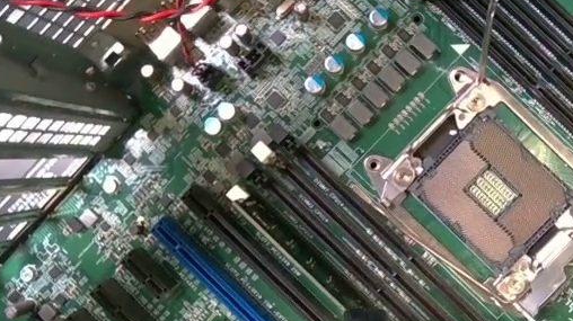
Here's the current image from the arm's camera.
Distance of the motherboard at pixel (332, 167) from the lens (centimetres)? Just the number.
20.6
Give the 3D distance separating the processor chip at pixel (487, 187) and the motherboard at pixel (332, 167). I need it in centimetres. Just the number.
7.2
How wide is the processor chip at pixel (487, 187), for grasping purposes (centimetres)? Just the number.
5.9
